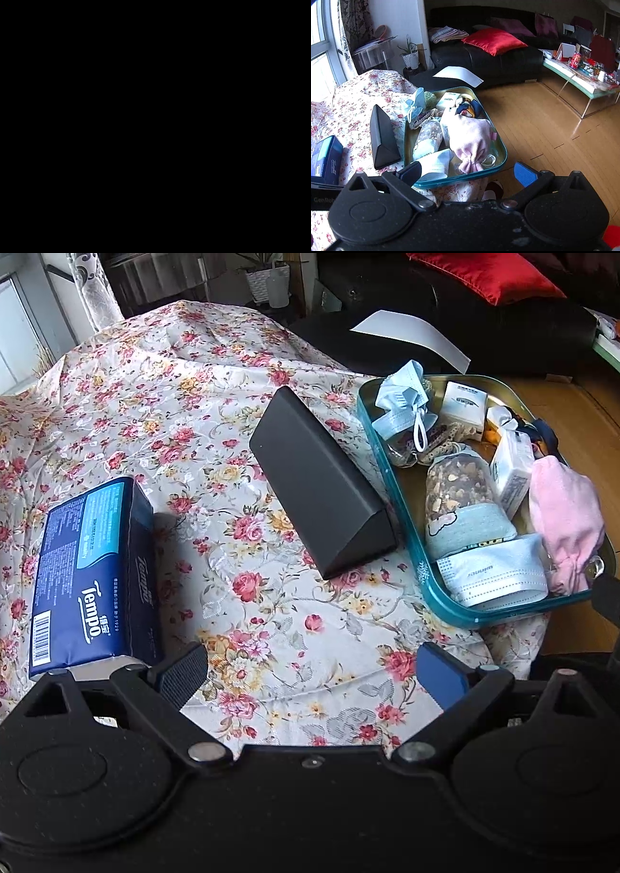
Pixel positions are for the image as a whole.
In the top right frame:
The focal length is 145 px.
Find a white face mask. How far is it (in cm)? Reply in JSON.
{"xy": [436, 163], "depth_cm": 22.0}
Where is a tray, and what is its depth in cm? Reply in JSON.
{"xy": [504, 152], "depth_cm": 26.6}
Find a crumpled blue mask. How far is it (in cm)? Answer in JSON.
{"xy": [415, 105], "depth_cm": 31.1}
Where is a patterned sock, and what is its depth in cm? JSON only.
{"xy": [428, 135], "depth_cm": 28.9}
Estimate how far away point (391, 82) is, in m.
0.558
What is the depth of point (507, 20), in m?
1.797
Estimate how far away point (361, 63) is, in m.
0.713
